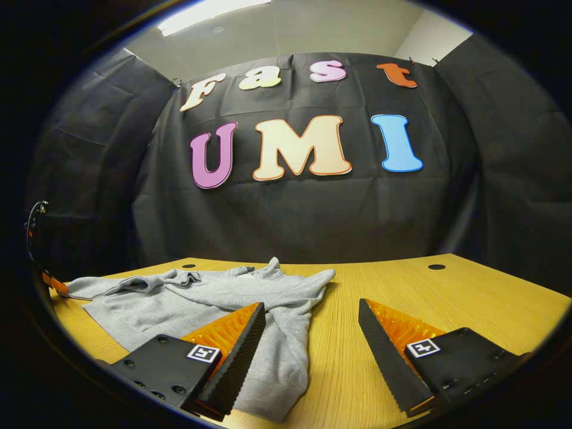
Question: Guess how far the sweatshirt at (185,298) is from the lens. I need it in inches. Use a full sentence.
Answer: The z-distance from the camera to the sweatshirt at (185,298) is 13.1 in.

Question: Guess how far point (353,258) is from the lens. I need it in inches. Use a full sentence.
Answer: The z-distance from the camera to point (353,258) is 25.0 in.

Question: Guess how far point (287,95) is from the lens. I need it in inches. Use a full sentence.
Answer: The z-distance from the camera to point (287,95) is 28.2 in.

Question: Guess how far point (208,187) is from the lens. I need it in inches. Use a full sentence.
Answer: The z-distance from the camera to point (208,187) is 31.2 in.

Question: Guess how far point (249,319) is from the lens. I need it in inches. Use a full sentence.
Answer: The z-distance from the camera to point (249,319) is 4.4 in.

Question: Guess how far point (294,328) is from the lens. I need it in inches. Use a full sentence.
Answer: The z-distance from the camera to point (294,328) is 8.3 in.

